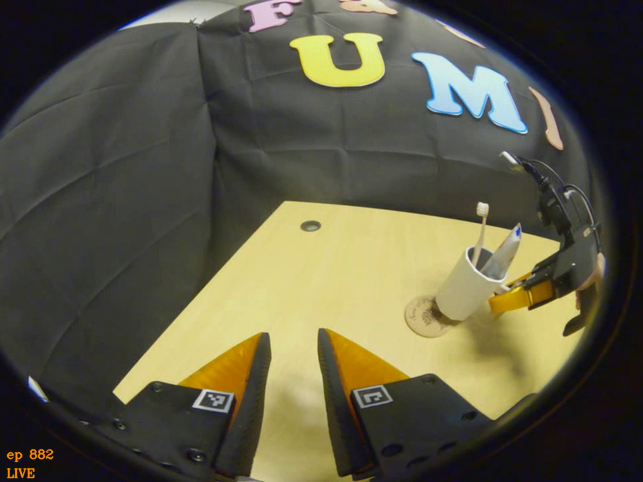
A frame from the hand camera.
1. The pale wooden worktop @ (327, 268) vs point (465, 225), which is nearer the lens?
pale wooden worktop @ (327, 268)
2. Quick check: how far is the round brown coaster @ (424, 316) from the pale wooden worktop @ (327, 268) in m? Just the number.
0.250
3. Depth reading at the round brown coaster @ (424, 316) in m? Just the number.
0.358
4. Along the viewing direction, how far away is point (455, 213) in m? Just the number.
0.674
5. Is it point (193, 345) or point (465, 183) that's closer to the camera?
point (193, 345)
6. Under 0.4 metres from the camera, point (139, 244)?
No
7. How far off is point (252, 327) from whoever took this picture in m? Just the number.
0.341
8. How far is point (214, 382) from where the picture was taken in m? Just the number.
0.069
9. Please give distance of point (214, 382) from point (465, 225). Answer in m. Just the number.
0.821
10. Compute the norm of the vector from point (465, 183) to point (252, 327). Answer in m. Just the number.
0.800
